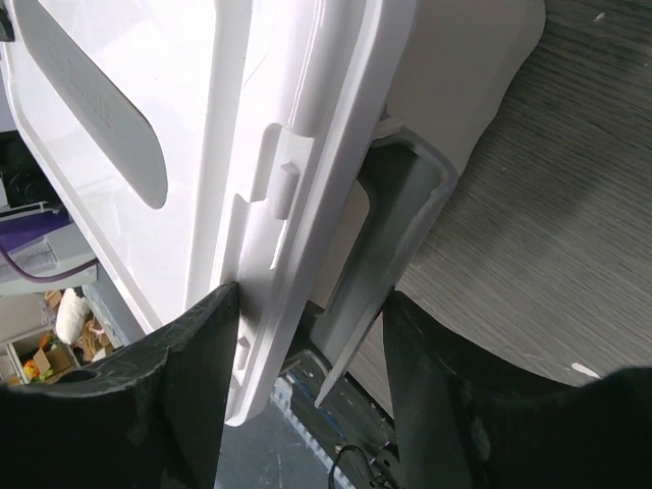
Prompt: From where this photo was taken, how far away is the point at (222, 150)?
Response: 12.8 centimeters

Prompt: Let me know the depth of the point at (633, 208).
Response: 18.8 centimeters

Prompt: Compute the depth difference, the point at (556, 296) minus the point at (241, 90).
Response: 11.0 centimeters

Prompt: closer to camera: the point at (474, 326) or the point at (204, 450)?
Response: the point at (204, 450)

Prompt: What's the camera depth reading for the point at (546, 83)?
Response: 19.8 centimeters

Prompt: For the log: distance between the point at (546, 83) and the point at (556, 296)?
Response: 10.4 centimeters

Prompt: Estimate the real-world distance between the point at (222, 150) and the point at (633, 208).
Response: 17.3 centimeters

